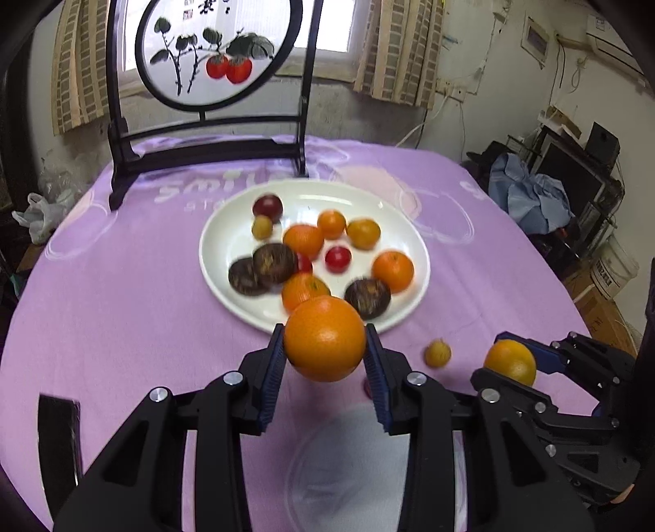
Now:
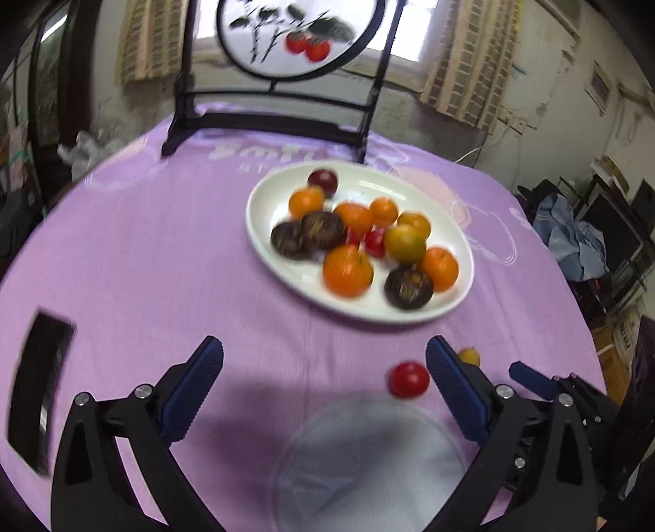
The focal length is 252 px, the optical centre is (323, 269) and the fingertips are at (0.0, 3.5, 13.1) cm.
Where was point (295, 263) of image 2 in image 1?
[256, 298]
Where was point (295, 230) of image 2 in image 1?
[248, 267]
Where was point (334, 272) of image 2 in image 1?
[292, 302]
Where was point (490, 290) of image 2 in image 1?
[451, 273]
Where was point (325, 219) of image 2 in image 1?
[274, 253]
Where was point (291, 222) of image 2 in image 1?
[244, 259]
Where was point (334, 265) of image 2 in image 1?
[291, 295]
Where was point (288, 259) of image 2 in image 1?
[248, 296]
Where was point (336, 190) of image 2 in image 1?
[282, 212]
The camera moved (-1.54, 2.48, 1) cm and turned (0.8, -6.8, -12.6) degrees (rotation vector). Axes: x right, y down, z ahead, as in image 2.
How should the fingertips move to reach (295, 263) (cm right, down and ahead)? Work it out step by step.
Match in image 1: (256, 298)
Lens distortion: small
With the camera's turn undone = (256, 298) rotated by (-0.8, 6.8, 12.6) degrees = (282, 289)
Shift in y = 289 - 263 = 26 px
Pixels from centre = 289 - 269 = 20 px
Depth = (focal length * move down - pixels from centre * move ahead) / shift = (252 * 2.48 - 20 * 1) / 26 = (624.96 - 20) / 26 = 604.96 / 26 = 23.3 cm
Right of the camera = (x - centre x) * depth / focal length = (295 - 323) * 23.3 / 252 = -2.6 cm
Down from the camera = (y - centre y) * depth / focal length = (263 - 269) * 23.3 / 252 = -0.6 cm
Offset = (right, down, depth) - fingertips = (-2.6, -0.6, 23.3) - (0.0, 3.5, 13.1) = (-2.6, -4.1, 10.2) cm
Between the fingers? no
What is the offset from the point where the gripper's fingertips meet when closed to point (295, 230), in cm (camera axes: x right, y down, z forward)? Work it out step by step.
Match in image 1: (248, 267)
Lens distortion: small
With the camera's turn undone = (248, 267) rotated by (-0.8, 6.8, 12.6) degrees = (281, 258)
Shift in y = 258 - 230 = 28 px
Pixels from centre = 258 - 269 = -11 px
Depth = (focal length * move down - pixels from centre * move ahead) / shift = (252 * 2.48 - (-11) * 1) / 28 = (624.96 - (-11)) / 28 = 635.96 / 28 = 22.7 cm
Right of the camera = (x - centre x) * depth / focal length = (295 - 323) * 22.7 / 252 = -2.5 cm
Down from the camera = (y - centre y) * depth / focal length = (230 - 269) * 22.7 / 252 = -3.5 cm
Offset = (right, down, depth) - fingertips = (-2.5, -3.5, 22.7) - (0.0, 3.5, 13.1) = (-2.5, -7.0, 9.6) cm
Between the fingers? no
